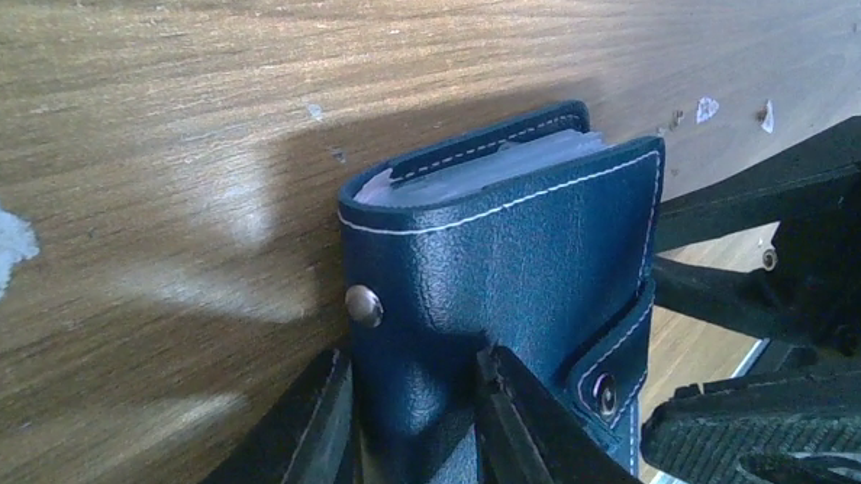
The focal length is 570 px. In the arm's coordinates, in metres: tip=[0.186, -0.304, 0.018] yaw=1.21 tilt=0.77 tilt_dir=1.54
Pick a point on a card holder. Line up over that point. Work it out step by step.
Card holder: at (534, 261)
Where the gripper would land: (412, 383)
Gap right in the image: about 0.018 m
Gap up in the image: about 0.020 m
Image right, in the arm's axes = (cos(yaw), sin(yaw)) = (cos(1.21), sin(1.21)) = (0.353, 0.936)
Image up, in the arm's axes = (-sin(yaw), cos(yaw)) = (-0.936, 0.353)
Move = gap right * image right + gap up * image up = 0.018 * (0.353, 0.936) + 0.020 * (-0.936, 0.353) = (-0.012, 0.024) m
New position = tip + move = (0.186, -0.304) + (-0.012, 0.024) = (0.174, -0.280) m
Length of the move = sqrt((-0.012)^2 + 0.024^2) = 0.027 m
Already lined up (within 0.02 m)? 0.027 >= 0.02, so no
